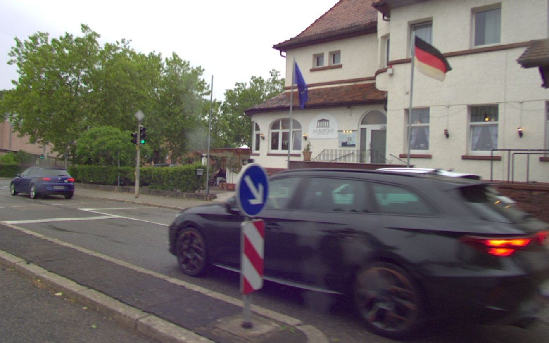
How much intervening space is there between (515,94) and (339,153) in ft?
24.0

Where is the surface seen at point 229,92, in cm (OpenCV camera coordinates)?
(-646, -1089, 5725)

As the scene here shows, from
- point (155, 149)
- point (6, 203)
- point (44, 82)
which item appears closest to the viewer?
point (6, 203)

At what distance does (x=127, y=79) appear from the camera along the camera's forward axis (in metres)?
28.9

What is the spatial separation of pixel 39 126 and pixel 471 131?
2655 cm

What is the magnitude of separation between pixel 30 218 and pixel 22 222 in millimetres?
877

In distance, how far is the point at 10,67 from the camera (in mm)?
27695

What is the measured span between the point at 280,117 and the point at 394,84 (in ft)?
21.2

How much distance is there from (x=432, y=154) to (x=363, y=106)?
384 centimetres

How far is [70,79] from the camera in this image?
31698 millimetres

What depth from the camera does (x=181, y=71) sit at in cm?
3781

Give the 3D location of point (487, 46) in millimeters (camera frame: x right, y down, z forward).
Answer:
(7681, -4413, 15547)

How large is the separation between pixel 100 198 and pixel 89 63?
10965 mm

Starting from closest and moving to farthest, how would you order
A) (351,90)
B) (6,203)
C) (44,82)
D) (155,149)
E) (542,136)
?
(542,136) < (6,203) < (351,90) < (44,82) < (155,149)

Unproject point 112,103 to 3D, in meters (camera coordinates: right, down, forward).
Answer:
(-11.96, -4.85, 29.16)

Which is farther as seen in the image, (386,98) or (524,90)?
(386,98)

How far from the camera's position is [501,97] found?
49.3 ft

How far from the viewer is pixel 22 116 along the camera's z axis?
27585mm

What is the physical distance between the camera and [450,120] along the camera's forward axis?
1606cm

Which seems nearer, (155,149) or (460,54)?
(460,54)

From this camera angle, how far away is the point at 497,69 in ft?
49.5

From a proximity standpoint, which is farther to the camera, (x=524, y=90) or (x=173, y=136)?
(x=173, y=136)

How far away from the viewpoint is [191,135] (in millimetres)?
35171
